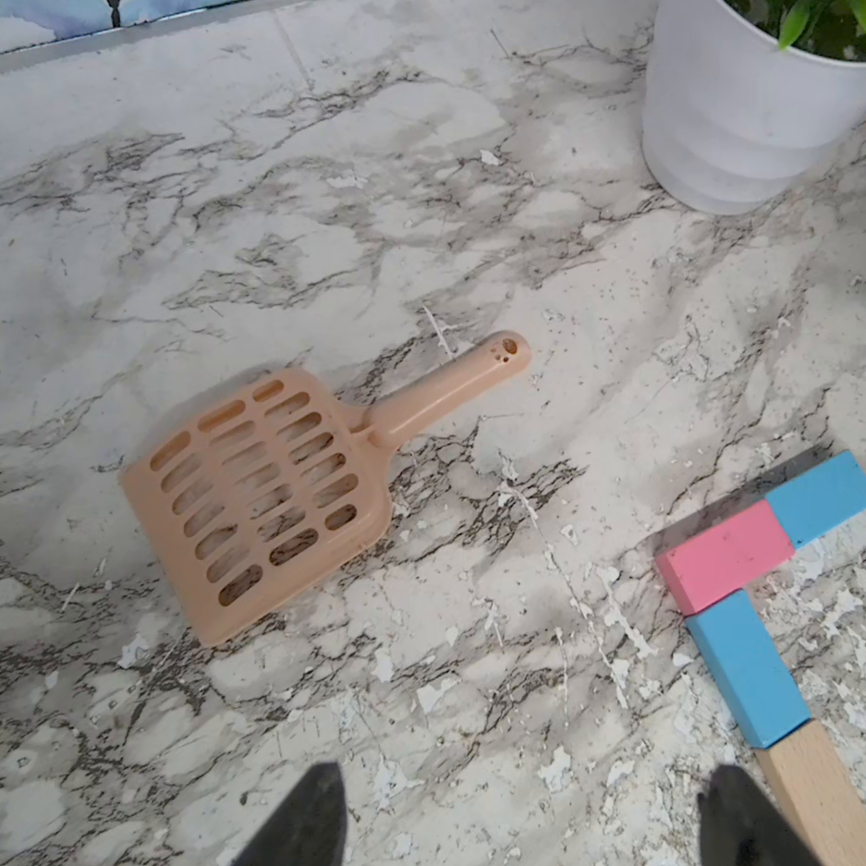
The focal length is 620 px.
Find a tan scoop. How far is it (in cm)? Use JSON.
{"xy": [258, 495], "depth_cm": 26.4}
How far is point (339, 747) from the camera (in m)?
0.26
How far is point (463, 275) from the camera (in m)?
0.34
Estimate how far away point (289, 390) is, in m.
0.28
